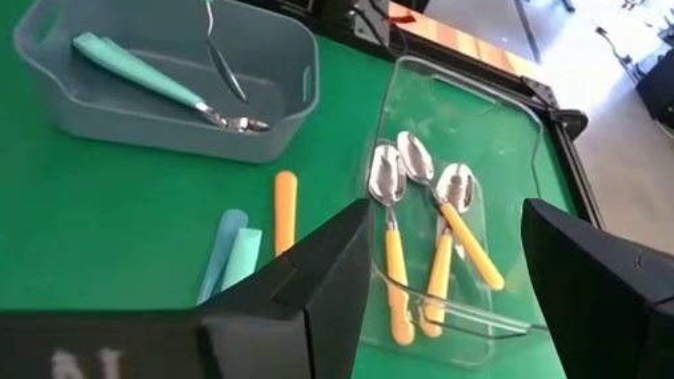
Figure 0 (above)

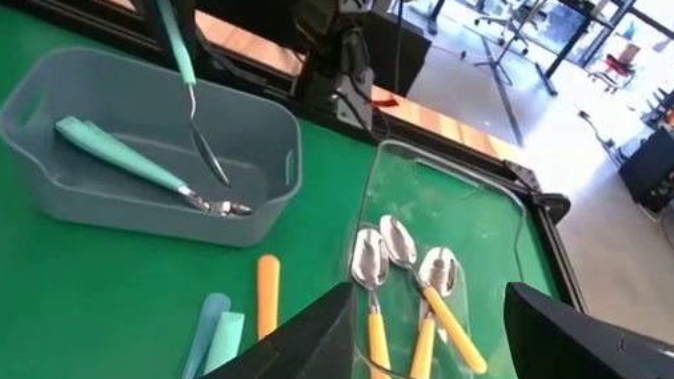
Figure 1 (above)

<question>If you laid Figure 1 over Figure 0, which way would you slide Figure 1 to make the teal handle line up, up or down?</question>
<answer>Up</answer>
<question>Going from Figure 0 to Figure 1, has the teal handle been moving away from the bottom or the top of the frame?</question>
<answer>The top</answer>
